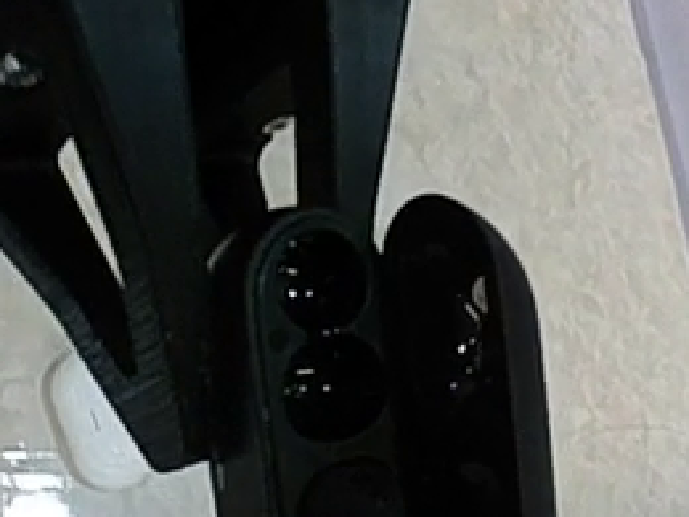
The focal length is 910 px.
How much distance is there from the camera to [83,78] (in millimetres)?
114

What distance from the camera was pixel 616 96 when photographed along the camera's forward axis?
0.694 m

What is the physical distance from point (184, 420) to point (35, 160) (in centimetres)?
5.4

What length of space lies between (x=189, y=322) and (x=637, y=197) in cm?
60.2

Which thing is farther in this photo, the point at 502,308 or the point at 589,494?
the point at 589,494

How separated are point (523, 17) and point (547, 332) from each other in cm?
24.6

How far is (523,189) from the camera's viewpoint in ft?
1.991

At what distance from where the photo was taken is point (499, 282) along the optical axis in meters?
0.117

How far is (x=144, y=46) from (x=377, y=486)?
0.068 m

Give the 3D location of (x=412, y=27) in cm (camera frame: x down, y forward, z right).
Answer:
(-15.6, 60.1, 4.7)

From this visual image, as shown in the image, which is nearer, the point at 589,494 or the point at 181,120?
the point at 181,120

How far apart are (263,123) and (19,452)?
29.2 centimetres

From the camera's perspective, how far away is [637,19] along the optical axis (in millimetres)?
758

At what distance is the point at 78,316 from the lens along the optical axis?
0.137m

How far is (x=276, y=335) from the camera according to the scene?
118mm

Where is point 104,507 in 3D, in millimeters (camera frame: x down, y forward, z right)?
(120, 408, -111)

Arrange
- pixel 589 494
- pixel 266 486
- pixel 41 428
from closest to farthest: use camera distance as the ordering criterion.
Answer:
pixel 266 486 → pixel 41 428 → pixel 589 494

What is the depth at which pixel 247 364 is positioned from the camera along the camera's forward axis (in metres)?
0.116

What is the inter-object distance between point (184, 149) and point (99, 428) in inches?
12.47

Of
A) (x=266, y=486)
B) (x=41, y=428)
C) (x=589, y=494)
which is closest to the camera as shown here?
(x=266, y=486)

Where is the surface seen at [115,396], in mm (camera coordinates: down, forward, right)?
(21, 134, -34)

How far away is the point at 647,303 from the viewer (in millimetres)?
639
